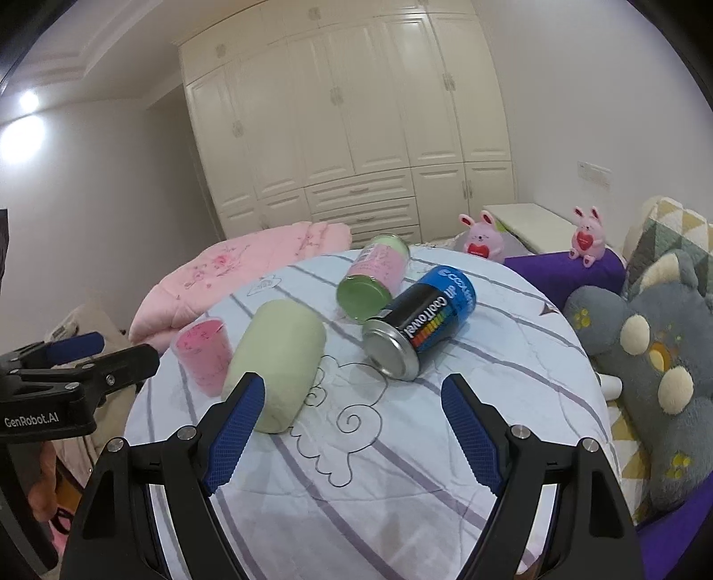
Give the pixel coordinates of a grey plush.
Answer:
(645,365)

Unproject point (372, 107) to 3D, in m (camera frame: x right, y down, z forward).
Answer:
(0.140, -1.377, 1.540)

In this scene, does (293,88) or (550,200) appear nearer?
(550,200)

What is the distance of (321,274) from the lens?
468 millimetres

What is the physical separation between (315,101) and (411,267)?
1.823 m

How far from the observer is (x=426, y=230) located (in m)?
1.999

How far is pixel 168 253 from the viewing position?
2.489 meters

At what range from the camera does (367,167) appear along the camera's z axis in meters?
1.797

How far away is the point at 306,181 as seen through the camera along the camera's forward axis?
188.4 cm

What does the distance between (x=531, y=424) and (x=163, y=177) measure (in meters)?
3.495

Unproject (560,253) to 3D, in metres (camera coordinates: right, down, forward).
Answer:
(0.610, -0.155, 0.623)

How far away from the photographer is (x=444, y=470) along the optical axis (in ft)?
0.505

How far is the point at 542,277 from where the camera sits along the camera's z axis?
0.591m

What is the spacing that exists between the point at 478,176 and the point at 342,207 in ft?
3.498

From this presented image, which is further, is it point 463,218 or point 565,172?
point 565,172

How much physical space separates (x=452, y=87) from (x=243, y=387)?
7.048 feet

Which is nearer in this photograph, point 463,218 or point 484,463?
point 484,463

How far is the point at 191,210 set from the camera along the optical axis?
286.4 cm
